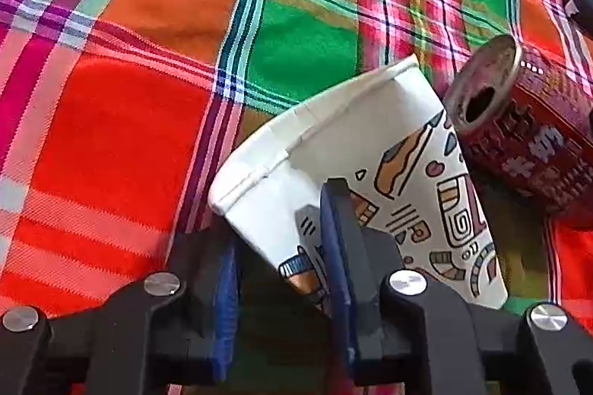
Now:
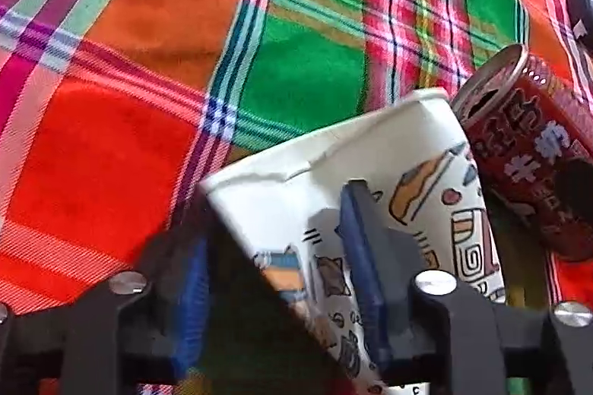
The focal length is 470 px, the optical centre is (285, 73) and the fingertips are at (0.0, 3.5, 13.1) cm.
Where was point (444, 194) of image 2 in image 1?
[428, 166]
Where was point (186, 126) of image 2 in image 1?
[197, 96]
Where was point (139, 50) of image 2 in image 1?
[150, 29]
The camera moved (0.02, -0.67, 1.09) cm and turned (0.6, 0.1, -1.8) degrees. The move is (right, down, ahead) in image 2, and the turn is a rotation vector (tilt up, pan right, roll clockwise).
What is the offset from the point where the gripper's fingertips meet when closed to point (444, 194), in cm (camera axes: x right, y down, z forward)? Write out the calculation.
In image 1: (428, 166)
Lens distortion: too large to triangulate
Estimated depth ≈ 11.2 cm
Right of the camera ≈ 4.0 cm
Down from the camera ≈ 3.1 cm
From the fingertips = (right, down, depth) - fingertips = (4.0, 3.1, 11.2) - (0.0, 3.5, 13.1) = (4.0, -0.4, -1.9) cm
Between the fingers? maybe
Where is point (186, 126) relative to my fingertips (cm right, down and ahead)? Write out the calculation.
In image 1: (197, 96)
Lens distortion: small
With the camera's turn undone = (197, 96) rotated by (-0.6, -0.1, 1.8) degrees = (195, 98)
Disparity in y = 98 - 126 = -28 px
Pixels from centre = 98 - 73 = 25 px
Depth = (focal length · move down - pixels from centre · move ahead) / disparity = (470 · (-0.67) - 25 · 1.09) / (-28) = (-314.9 - 27.25) / (-28) = -342.15 / (-28) = 12.2 cm
Right of the camera = (x - centre x) · depth / focal length = (186 - 285) · 12.2 / 470 = -2.6 cm
Down from the camera = (y - centre y) · depth / focal length = (126 - 73) · 12.2 / 470 = 1.4 cm
From the fingertips = (right, down, depth) - fingertips = (-2.6, 1.4, 12.2) - (0.0, 3.5, 13.1) = (-2.6, -2.1, -0.9) cm
Between the fingers? no
